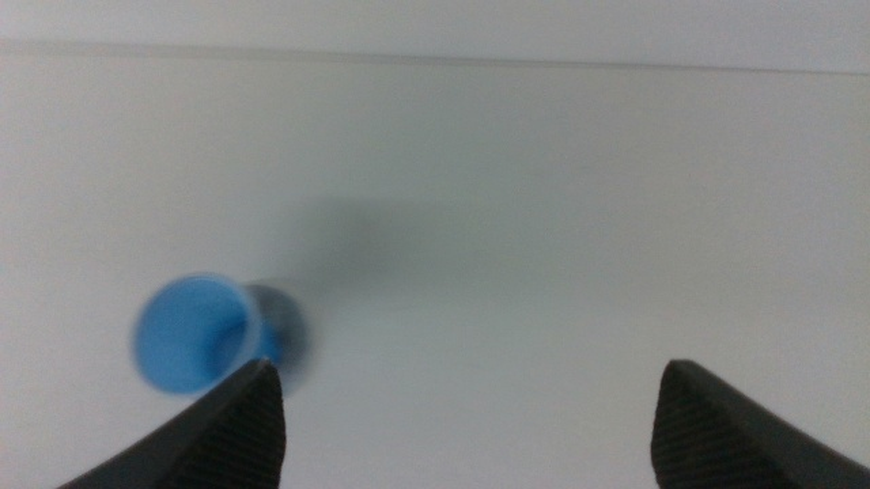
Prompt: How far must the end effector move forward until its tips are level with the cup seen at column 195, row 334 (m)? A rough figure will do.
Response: Approx. 0.24 m.

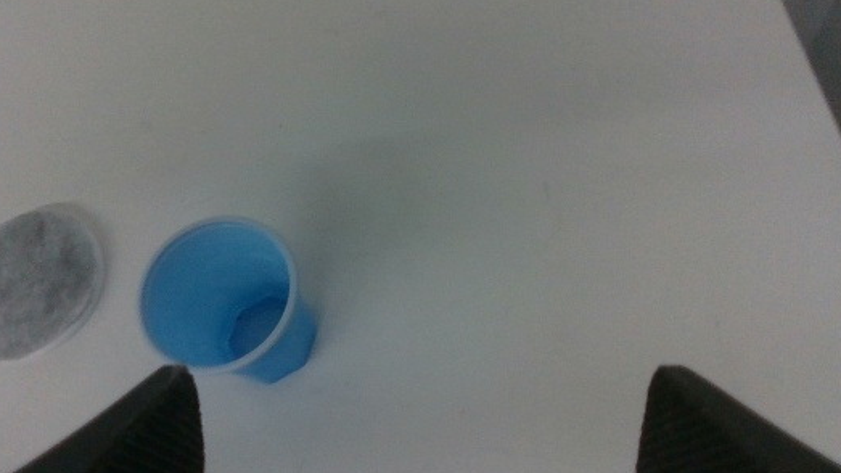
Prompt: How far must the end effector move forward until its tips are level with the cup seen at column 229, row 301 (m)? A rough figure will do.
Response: Approx. 0.23 m.

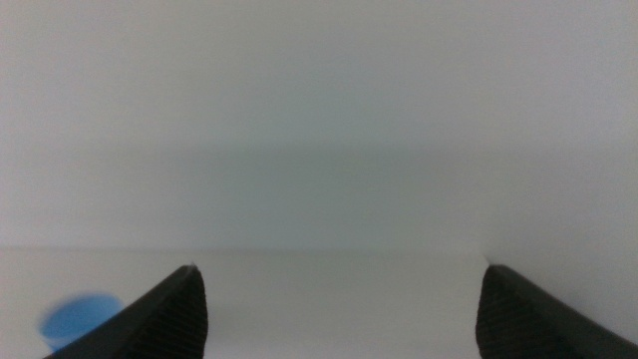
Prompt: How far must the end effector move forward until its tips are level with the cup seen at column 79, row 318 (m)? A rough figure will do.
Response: Approx. 0.28 m.

